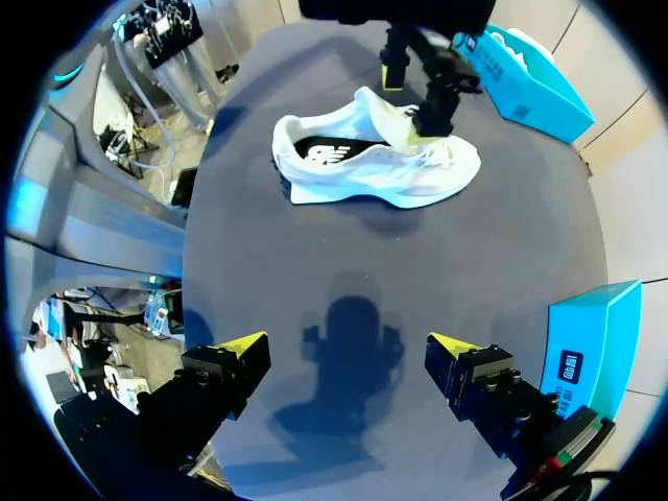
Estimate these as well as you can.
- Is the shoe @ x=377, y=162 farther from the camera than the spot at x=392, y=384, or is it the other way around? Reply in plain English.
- Depth comparison of the shoe @ x=377, y=162 and the spot at x=392, y=384: the farther is the spot at x=392, y=384.
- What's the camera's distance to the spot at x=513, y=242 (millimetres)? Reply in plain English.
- Along the camera's viewing axis, the spot at x=513, y=242 is 286 millimetres out.
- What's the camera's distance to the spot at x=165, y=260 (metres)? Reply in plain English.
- The spot at x=165, y=260 sits 0.533 metres from the camera.
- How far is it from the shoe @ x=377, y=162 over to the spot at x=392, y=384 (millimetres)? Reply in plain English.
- The distance of the shoe @ x=377, y=162 from the spot at x=392, y=384 is about 285 millimetres.
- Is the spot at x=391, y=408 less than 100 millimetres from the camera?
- no
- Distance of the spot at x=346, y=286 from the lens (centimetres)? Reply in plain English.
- From the viewpoint of this photo, the spot at x=346, y=286 is 28.9 centimetres away.
